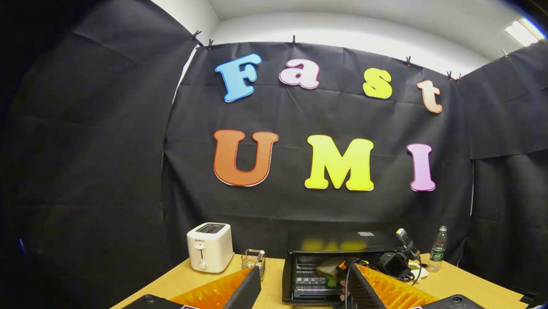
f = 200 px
1. Depth estimate for point (431,51), please.
A: 99.7 cm B: 168.2 cm
A
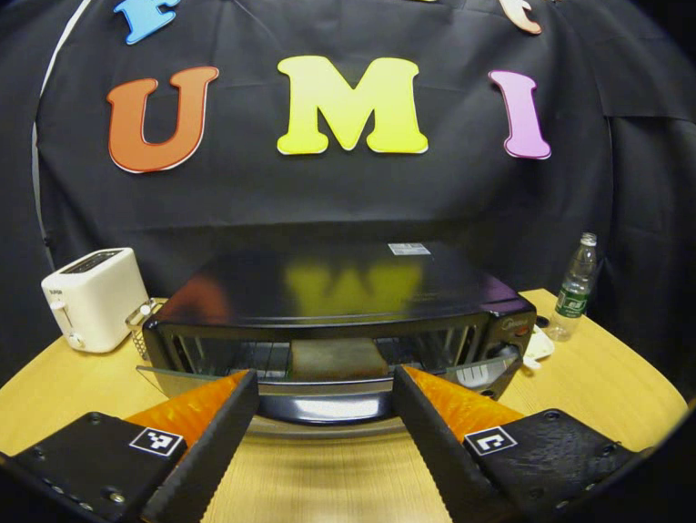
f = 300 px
2. Depth estimate for point (443,168), please.
A: 203.8 cm B: 108.7 cm C: 57.9 cm D: 382.3 cm
C
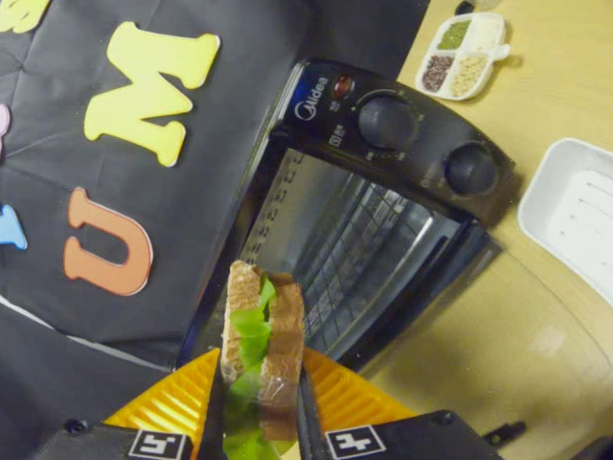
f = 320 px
3. Depth estimate for point (230,110), please.
A: 236.5 cm B: 60.5 cm C: 30.6 cm D: 119.6 cm
B
